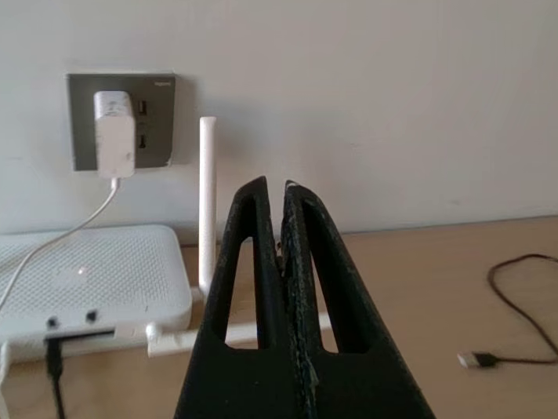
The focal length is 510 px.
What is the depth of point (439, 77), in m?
0.522
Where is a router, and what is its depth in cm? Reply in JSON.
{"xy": [74, 278], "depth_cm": 44.3}
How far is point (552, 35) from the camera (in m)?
0.529
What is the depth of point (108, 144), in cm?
43.0
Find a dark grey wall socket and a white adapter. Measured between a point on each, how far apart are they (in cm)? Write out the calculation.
Dark grey wall socket: pixel (160, 97), depth ~ 45.9 cm
White adapter: pixel (115, 133), depth ~ 42.6 cm
Difference in the image plane ~ 5.0 cm
Depth difference = 45.9 - 42.6 = 3.3 cm
Straight-line distance = sqrt(difference in the image plane**2 + depth difference**2) = sqrt(5.0**2 + 3.3**2) = 6.0 cm
